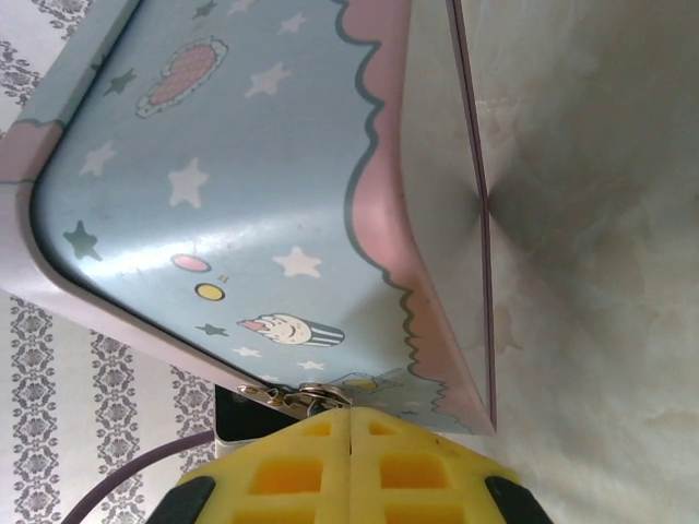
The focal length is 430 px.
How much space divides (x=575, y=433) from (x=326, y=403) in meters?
0.124

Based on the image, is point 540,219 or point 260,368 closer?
point 260,368

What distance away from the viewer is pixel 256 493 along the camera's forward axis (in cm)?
6.4

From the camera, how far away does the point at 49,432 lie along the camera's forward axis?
73.8 centimetres

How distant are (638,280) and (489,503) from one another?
110 millimetres

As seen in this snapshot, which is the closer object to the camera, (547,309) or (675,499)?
(675,499)

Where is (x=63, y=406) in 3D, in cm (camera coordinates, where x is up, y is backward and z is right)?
(-24.6, -74.8, -50.3)

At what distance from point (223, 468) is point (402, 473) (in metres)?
0.029

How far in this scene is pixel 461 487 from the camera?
0.061m

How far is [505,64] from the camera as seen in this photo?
0.629 ft

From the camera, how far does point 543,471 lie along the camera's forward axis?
218mm

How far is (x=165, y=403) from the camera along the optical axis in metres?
0.761

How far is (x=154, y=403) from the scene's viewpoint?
0.760m

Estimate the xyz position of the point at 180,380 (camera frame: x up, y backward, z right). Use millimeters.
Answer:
(-205, -771, -305)

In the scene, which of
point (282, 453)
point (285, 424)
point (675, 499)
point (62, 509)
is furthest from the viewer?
point (62, 509)

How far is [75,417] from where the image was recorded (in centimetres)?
74.6

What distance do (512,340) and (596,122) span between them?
0.124m

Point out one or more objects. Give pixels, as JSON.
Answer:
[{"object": "metal ring", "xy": [309, 392]}]
